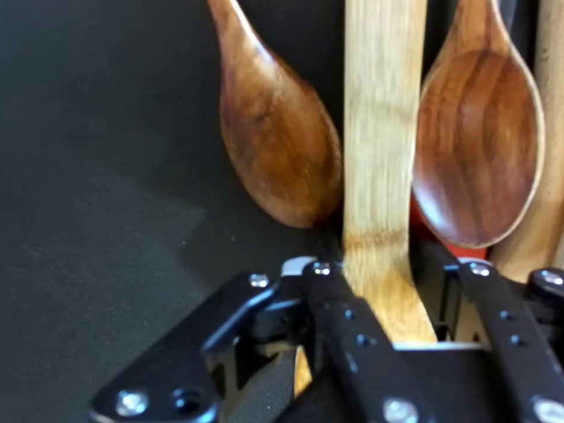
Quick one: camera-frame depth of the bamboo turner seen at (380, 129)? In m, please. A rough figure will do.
0.14
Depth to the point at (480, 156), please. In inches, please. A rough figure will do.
6
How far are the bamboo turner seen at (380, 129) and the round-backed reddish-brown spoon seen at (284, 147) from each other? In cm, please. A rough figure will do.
3
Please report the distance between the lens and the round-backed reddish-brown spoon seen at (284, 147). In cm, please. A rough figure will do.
15
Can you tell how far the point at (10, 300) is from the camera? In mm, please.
191
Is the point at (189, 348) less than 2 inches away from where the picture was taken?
no
